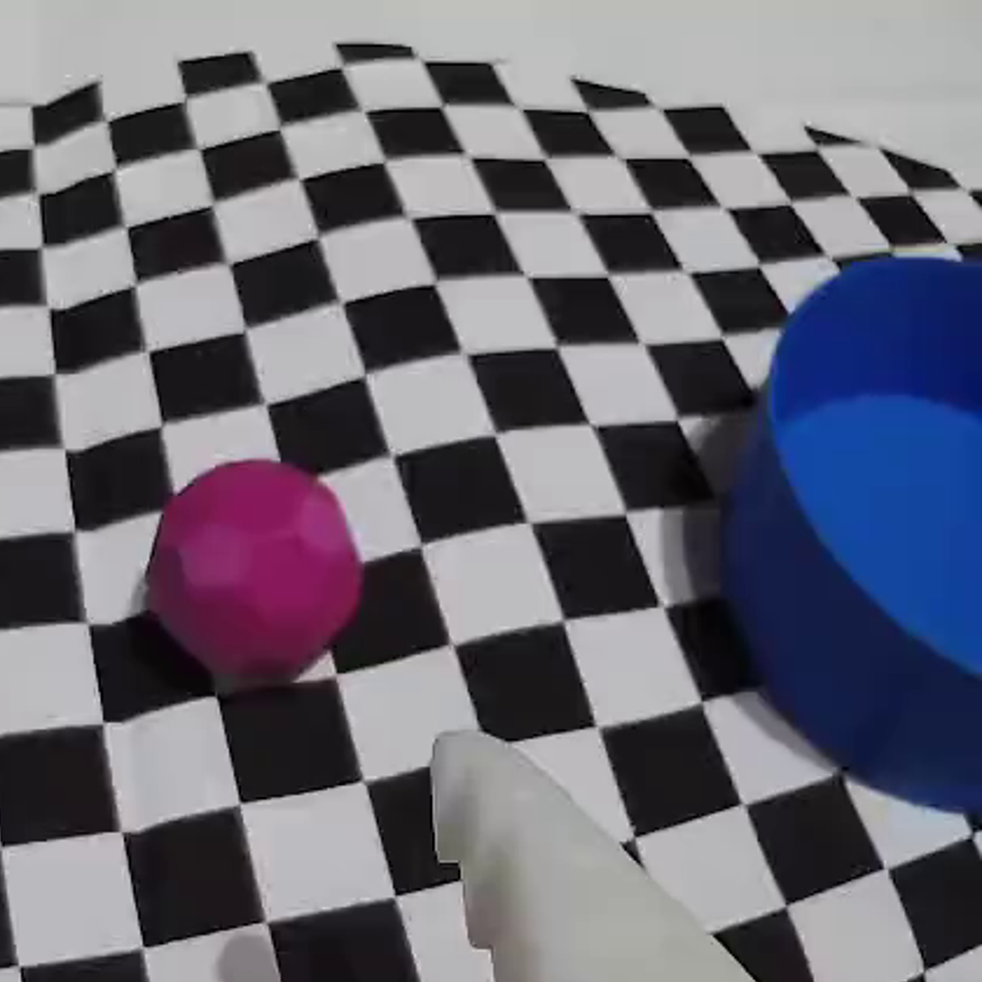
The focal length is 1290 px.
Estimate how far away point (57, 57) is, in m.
0.322
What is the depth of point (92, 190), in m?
0.288
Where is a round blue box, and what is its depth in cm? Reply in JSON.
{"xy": [854, 503], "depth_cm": 23.6}
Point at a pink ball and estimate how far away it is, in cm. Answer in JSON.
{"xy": [258, 571], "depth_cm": 19.1}
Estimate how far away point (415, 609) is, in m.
0.220
